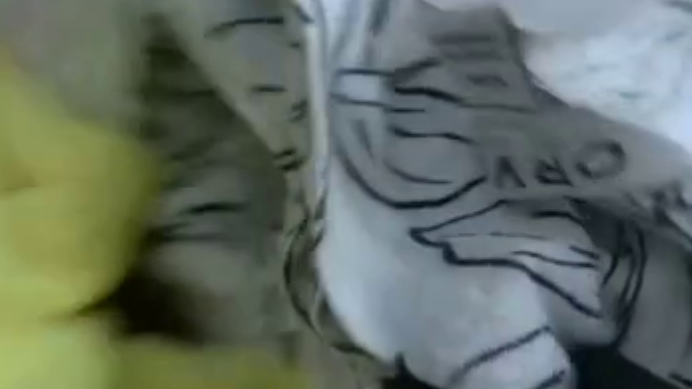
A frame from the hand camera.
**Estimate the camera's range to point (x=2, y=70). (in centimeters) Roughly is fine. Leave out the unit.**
14

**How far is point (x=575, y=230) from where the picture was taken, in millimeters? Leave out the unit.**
93

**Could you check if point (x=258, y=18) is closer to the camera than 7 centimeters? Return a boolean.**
False

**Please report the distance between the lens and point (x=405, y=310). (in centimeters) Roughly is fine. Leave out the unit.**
9

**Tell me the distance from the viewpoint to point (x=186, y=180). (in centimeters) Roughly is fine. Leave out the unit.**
14

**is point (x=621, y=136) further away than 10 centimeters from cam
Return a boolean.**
False

